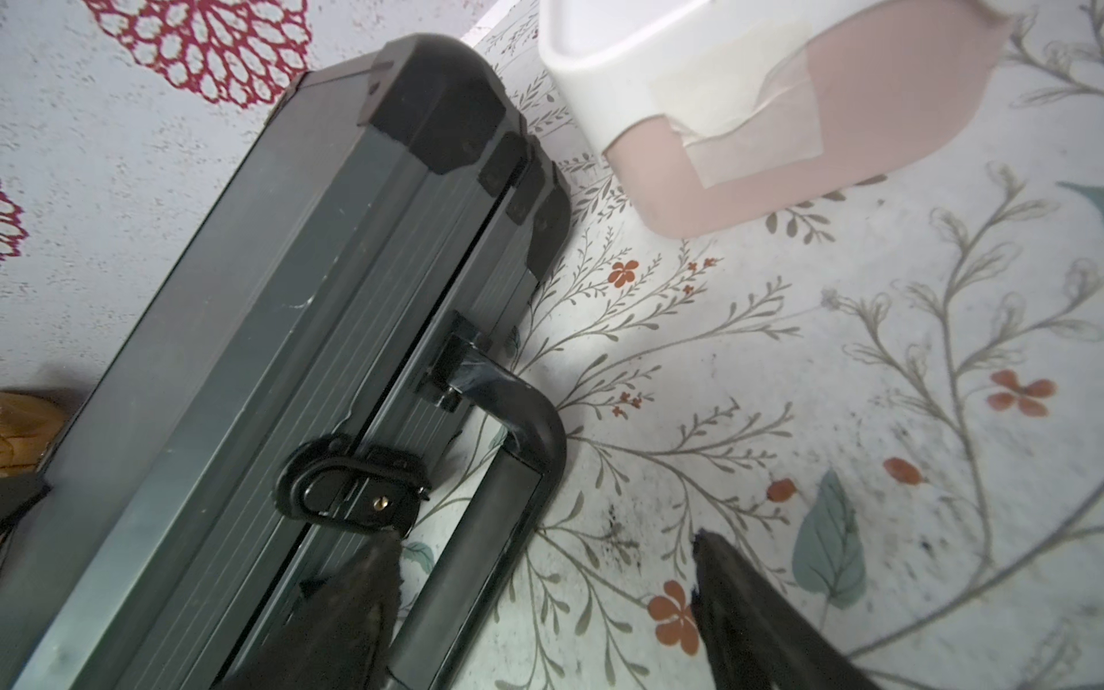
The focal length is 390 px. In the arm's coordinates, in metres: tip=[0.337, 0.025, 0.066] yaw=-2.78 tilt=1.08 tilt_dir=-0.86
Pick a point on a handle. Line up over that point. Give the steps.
Handle: at (477, 562)
Spot straight below the gripper: (634, 562)
Offset right in the picture ≈ -0.059 m
Offset up in the picture ≈ 0.000 m
Picture right, in the arm's axes = (cos(yaw), sin(yaw)) = (cos(-2.78), sin(-2.78)) = (-0.935, -0.354)
Picture up, in the arm's axes = (-sin(yaw), cos(yaw)) = (0.354, -0.935)
Move = offset right × picture right + offset up × picture up = -0.059 × (-0.935, -0.354) + 0.000 × (0.354, -0.935) = (0.055, 0.021) m
New position = tip + move = (0.337, 0.025) + (0.055, 0.021) = (0.392, 0.046) m
Distance to move = √(0.055² + 0.021²) = 0.059 m
Lined up before the move (within 0.02 m)? 0.059 ≥ 0.02, so no
